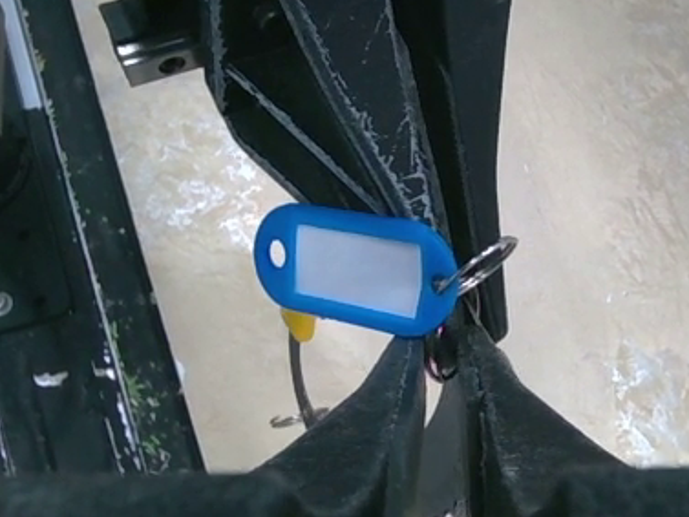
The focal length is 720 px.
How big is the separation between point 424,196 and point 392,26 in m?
0.031

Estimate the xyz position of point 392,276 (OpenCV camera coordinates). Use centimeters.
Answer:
(0.9, 0.3, 13.7)

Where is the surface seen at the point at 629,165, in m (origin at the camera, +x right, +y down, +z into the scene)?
(0.203, -0.067, 0.491)

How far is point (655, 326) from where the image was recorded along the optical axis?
17.96 inches

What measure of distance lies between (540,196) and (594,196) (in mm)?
40

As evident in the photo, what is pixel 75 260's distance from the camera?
0.444 meters

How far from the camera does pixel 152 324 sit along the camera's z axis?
1.445 ft

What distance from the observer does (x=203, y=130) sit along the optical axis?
1.561 ft

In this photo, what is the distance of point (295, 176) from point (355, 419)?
0.088 meters

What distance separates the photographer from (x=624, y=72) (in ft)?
1.684

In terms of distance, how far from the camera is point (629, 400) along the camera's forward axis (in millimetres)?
440

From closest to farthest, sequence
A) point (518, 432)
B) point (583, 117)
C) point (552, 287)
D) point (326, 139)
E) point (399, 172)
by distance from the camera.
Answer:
point (518, 432) < point (399, 172) < point (326, 139) < point (552, 287) < point (583, 117)

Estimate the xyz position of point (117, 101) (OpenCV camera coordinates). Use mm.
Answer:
(-143, -100, 478)

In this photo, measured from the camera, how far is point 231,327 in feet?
1.435

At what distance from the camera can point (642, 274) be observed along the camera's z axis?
0.466 metres

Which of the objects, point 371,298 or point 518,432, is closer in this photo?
point 518,432

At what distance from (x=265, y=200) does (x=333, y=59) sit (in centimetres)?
34.9

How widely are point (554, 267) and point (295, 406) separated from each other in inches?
7.43

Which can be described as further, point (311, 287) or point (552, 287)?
point (552, 287)

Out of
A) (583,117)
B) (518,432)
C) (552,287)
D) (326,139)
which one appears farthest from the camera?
(583,117)

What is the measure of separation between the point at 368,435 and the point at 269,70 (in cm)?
9.3

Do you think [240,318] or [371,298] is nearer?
[371,298]

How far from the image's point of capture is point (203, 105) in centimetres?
48.2
